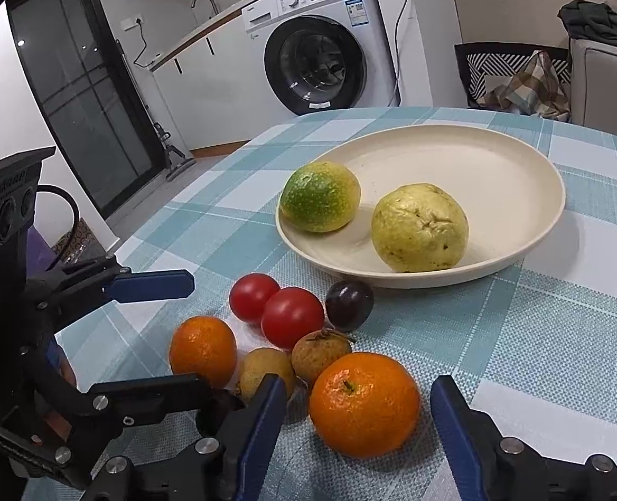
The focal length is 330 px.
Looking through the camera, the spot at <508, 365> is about 11 centimeters away.
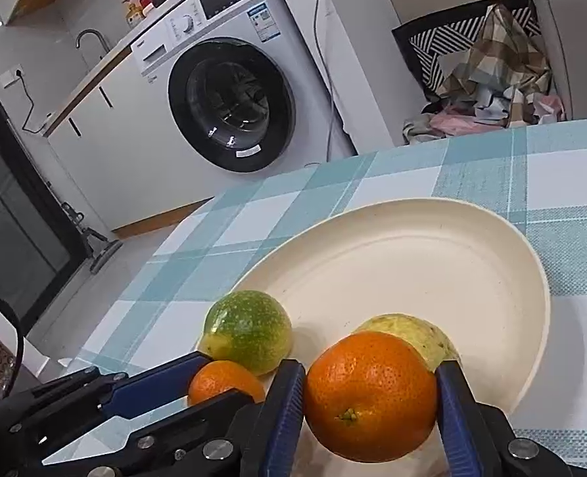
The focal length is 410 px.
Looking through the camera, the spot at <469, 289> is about 19 centimeters away.
